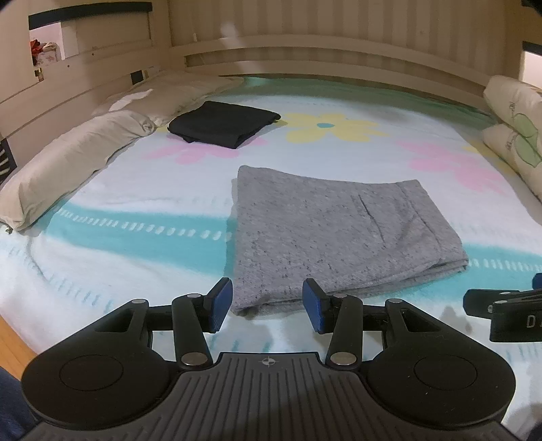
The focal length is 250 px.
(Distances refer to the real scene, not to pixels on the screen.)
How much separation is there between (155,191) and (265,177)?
0.215m

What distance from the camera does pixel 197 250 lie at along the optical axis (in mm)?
311

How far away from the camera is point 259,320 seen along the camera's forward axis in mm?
236

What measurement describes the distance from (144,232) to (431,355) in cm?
37.0

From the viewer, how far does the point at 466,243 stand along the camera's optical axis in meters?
0.302

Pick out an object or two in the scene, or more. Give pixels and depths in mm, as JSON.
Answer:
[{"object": "flowered bed sheet", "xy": [136, 190], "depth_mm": 431}, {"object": "black folded garment", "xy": [224, 124], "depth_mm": 584}, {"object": "slatted wooden headboard", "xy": [339, 51], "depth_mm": 935}, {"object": "long beige pillow", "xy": [68, 163], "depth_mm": 430}]

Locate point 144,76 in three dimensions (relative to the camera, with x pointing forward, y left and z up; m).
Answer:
(0.919, 0.599, 0.739)

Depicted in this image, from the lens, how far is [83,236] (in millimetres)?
335

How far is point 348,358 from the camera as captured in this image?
0.062 meters

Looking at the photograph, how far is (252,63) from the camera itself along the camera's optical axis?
3.396 ft

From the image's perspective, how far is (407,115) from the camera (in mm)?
749

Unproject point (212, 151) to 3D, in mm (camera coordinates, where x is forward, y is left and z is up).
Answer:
(538, 132, 181)

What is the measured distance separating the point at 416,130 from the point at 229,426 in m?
0.844

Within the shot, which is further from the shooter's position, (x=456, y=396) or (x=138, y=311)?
(x=138, y=311)

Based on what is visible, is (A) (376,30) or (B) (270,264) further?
(A) (376,30)

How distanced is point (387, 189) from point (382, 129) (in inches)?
16.34

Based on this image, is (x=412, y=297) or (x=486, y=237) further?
(x=486, y=237)

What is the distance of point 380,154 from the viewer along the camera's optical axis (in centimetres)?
51.0
